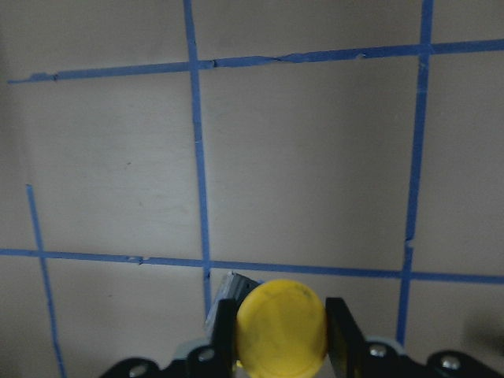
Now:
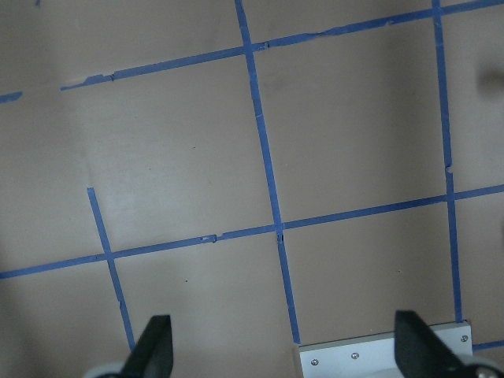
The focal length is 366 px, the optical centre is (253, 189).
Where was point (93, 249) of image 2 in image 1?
[27, 244]
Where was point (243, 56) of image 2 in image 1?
[188, 73]
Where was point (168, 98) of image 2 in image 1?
[107, 107]
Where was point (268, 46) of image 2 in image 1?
[216, 65]
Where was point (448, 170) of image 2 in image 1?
[408, 244]
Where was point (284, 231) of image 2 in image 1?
[212, 269]
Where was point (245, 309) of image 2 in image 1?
[165, 338]
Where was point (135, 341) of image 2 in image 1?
[58, 339]
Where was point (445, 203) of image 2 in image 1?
[398, 281]
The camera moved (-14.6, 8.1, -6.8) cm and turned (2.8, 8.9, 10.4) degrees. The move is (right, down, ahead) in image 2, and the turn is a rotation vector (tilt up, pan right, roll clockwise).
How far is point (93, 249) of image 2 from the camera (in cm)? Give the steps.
Match in image 1: (27, 244)
Lens distortion: small
Corrected for the turn = (27, 244) rotated by (-2.8, -8.9, -10.4) degrees = (-46, 321)
Disparity in x = -46 - 93 = -139 px
Pixels from centre = -46 - 253 = -299 px
Depth = (focal length × move right - pixels from centre × move ahead) / disparity = (366 × (-14.6) - (-299) × (-6.8)) / (-139) = (-5343.6 - 2033.2) / (-139) = -7376.8 / (-139) = 53.1 cm
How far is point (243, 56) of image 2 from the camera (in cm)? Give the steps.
Match in image 1: (188, 73)
Lens distortion: small
Corrected for the turn = (188, 73) rotated by (-2.8, -8.9, -10.4) degrees = (110, 107)
Disparity in x = 110 - 243 = -133 px
Pixels from centre = 110 - 253 = -143 px
Depth = (focal length × move right - pixels from centre × move ahead) / disparity = (366 × (-14.6) - (-143) × (-6.8)) / (-133) = (-5343.6 - 972.4) / (-133) = -6316 / (-133) = 47.5 cm
